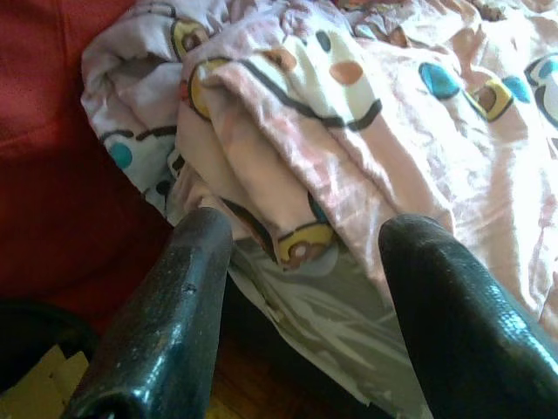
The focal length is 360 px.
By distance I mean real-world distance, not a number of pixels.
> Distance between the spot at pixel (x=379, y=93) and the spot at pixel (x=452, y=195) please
The spot at pixel (x=379, y=93) and the spot at pixel (x=452, y=195) are 5 in apart.
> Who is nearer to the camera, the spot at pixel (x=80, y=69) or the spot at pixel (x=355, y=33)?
Of the spot at pixel (x=80, y=69) and the spot at pixel (x=355, y=33), nearest the camera position is the spot at pixel (x=80, y=69).
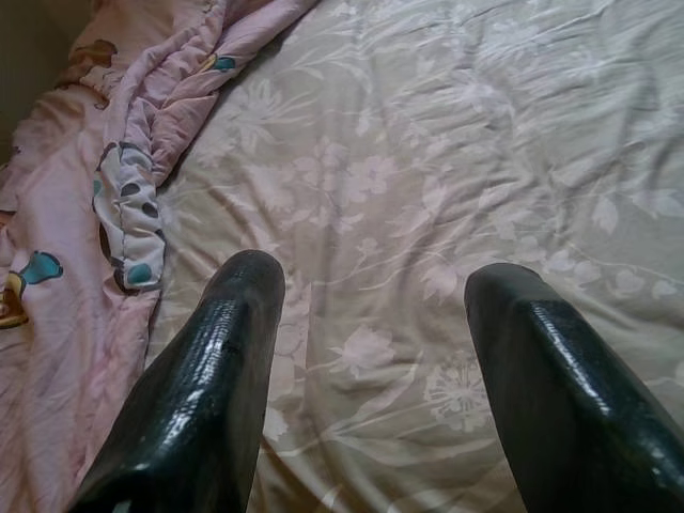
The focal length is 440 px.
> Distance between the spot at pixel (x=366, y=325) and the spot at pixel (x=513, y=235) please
The spot at pixel (x=366, y=325) and the spot at pixel (x=513, y=235) are 6 in apart.
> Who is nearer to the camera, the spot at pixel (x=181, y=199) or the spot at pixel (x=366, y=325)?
Of the spot at pixel (x=181, y=199) and the spot at pixel (x=366, y=325), nearest the camera position is the spot at pixel (x=366, y=325).
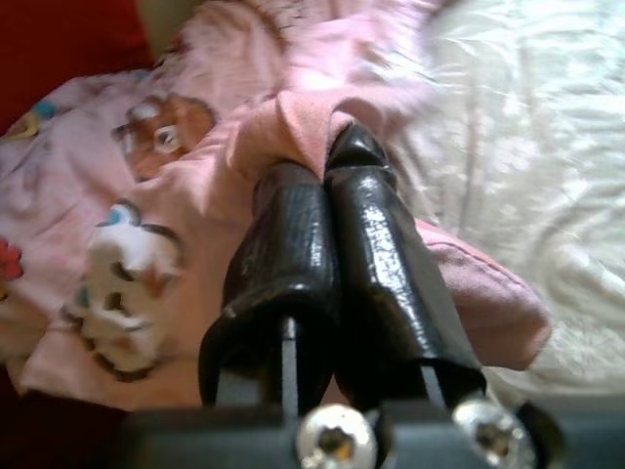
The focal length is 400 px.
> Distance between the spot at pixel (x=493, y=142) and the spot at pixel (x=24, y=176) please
The spot at pixel (x=493, y=142) and the spot at pixel (x=24, y=176) are 25 in apart.
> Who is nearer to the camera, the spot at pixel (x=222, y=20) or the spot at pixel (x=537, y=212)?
Of the spot at pixel (x=222, y=20) and the spot at pixel (x=537, y=212), nearest the camera position is the spot at pixel (x=537, y=212).
